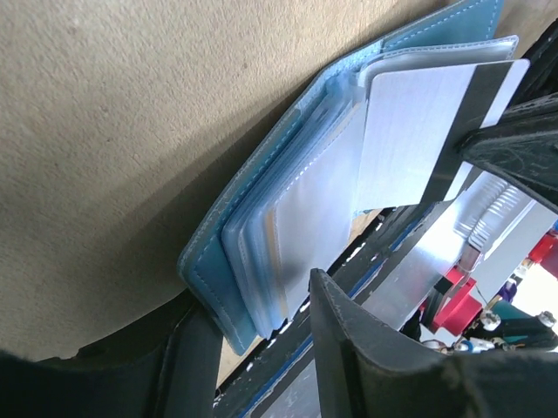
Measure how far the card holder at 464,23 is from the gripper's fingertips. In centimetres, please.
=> 12.1
